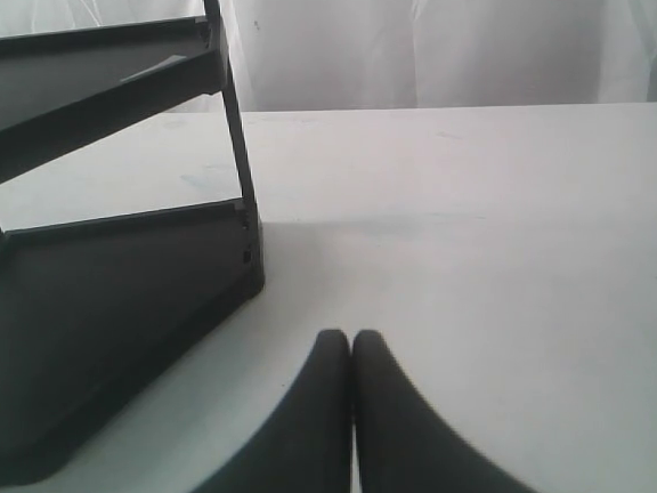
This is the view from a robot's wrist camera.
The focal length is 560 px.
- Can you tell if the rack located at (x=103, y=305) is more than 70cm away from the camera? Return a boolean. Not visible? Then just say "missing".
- False.
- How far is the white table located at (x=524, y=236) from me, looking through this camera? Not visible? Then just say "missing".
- The distance from the camera to the white table located at (x=524, y=236) is 44.2cm.
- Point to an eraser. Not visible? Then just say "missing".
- missing
